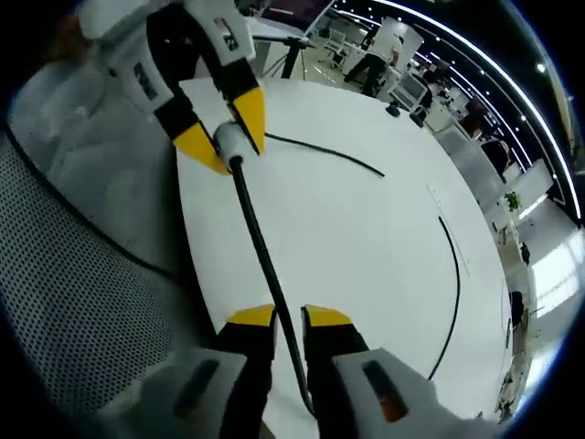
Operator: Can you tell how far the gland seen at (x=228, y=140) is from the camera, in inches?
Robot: 4.2 in
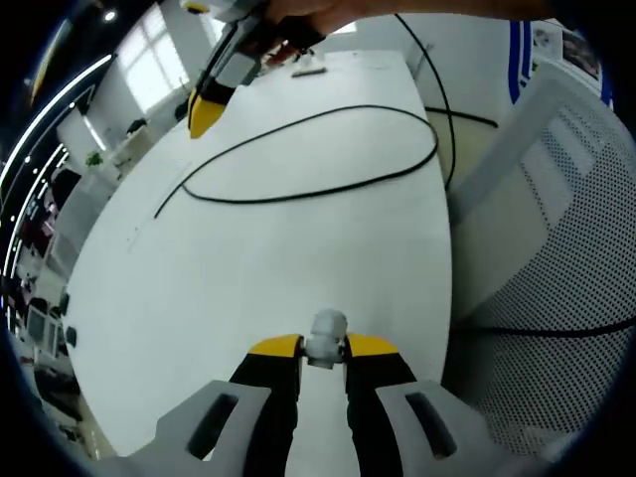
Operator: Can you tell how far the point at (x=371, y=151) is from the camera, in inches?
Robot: 12.4 in
